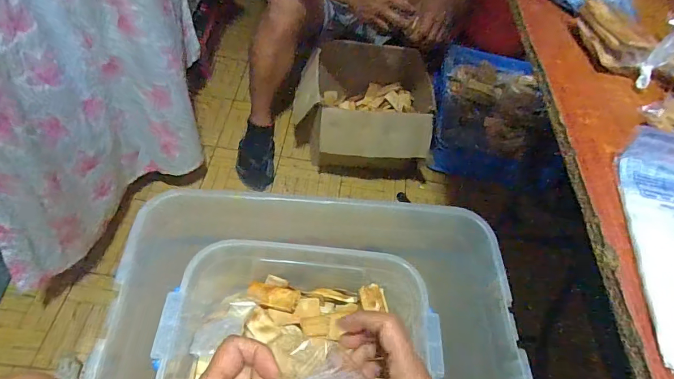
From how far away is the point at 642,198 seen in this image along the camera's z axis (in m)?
0.347

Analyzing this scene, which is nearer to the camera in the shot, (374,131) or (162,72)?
(162,72)

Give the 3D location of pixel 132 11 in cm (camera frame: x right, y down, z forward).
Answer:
(-38.1, -33.1, 72.2)

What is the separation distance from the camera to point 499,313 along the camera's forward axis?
0.505 metres

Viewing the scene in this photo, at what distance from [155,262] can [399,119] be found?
0.713 meters

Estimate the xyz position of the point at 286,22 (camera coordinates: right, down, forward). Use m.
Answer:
(-0.122, -0.403, 0.937)

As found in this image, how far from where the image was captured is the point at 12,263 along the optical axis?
0.720 metres

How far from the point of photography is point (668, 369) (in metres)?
0.272

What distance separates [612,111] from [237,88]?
1.182 metres

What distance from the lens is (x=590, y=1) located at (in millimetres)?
467

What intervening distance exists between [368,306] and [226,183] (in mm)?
718

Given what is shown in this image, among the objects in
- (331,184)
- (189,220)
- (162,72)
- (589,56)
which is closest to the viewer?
(589,56)

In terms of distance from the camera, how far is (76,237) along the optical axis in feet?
2.676

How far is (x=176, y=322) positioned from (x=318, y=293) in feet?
0.736

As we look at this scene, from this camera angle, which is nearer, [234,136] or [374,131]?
[374,131]

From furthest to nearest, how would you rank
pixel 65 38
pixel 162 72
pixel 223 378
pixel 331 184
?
pixel 331 184 → pixel 162 72 → pixel 65 38 → pixel 223 378

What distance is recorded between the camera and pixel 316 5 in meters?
1.117

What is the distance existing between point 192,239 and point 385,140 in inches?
24.26

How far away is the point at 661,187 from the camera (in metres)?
0.363

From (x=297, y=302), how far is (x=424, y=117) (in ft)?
2.072

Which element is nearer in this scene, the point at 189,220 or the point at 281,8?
the point at 189,220

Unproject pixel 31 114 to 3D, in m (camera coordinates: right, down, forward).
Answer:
(-0.484, -0.119, 0.614)

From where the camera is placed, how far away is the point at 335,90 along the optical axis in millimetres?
1286
